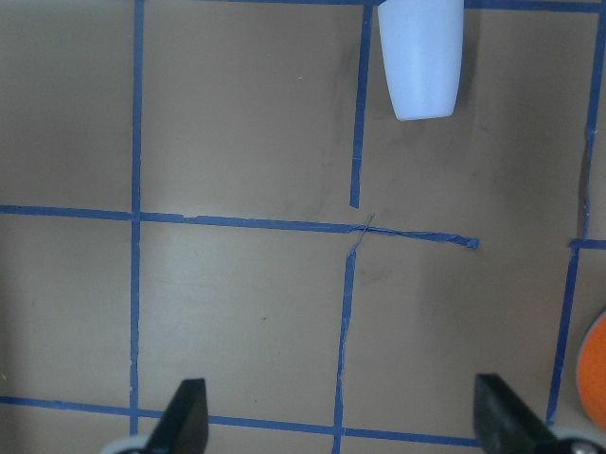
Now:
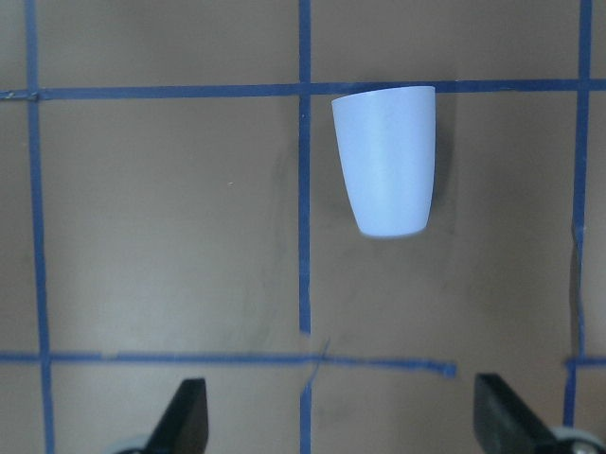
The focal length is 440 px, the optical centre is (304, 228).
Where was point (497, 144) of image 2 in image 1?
[527, 55]
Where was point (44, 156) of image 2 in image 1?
[147, 46]
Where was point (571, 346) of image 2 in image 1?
[576, 230]
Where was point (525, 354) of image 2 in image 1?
[537, 235]
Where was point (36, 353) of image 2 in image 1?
[128, 213]
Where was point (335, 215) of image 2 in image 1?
[386, 108]
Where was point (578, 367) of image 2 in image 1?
[581, 247]
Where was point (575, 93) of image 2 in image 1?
[596, 14]
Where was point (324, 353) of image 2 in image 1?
[368, 225]
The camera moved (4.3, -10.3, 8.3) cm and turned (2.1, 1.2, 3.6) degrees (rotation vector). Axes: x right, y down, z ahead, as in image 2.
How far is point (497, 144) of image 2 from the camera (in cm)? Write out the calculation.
Same point in image 1: (527, 55)
Lens distortion: small
With the camera's turn undone = (527, 55) rotated by (-2.1, -1.2, -3.6) degrees = (502, 62)
Shift in y = 62 - 144 = -82 px
Pixels from centre = 62 - 228 = -166 px
Depth = (focal length × move down - pixels from centre × move ahead) / shift = (440 × (-10.3) - (-166) × 8.3) / (-82) = (-4532 - (-1377.8)) / (-82) = -3154.2 / (-82) = 38.5 cm
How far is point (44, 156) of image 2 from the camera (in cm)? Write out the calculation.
Same point in image 1: (147, 46)
Lens distortion: small
With the camera's turn undone = (147, 46) rotated by (-2.1, -1.2, -3.6) degrees = (128, 74)
Shift in x = 128 - 44 = 84 px
Pixels from centre = 128 - 304 = -176 px
Depth = (focal length × move right - pixels from centre × move ahead) / shift = (440 × 4.3 - (-176) × 8.3) / 84 = (1892 - (-1460.8)) / 84 = 3352.8 / 84 = 39.9 cm
